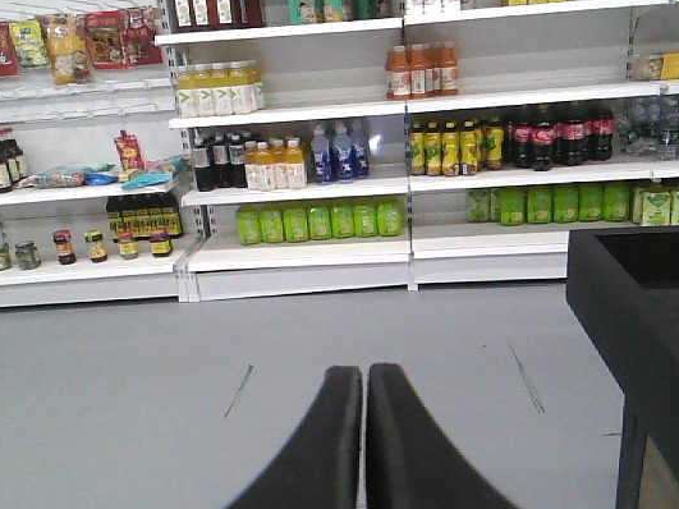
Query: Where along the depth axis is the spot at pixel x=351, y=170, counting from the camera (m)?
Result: 2.446 m.
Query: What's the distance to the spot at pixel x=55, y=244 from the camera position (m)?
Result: 2.820 m.
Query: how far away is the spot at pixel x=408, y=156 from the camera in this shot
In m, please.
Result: 2.613 m.
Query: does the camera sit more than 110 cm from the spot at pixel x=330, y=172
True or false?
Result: True.
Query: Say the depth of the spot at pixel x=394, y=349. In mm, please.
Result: 2023 mm.
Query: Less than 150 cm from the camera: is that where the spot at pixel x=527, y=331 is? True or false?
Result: False.
